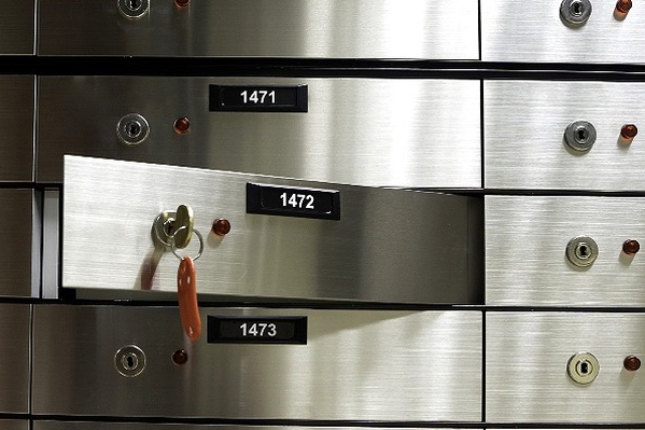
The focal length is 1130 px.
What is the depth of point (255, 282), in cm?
63.8
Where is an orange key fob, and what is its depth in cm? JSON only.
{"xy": [188, 299], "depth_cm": 59.2}
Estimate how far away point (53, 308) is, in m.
0.725
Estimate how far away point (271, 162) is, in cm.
72.6
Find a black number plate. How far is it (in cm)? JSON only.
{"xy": [257, 330], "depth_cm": 72.3}
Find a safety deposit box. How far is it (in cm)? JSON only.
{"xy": [270, 125], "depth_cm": 72.6}
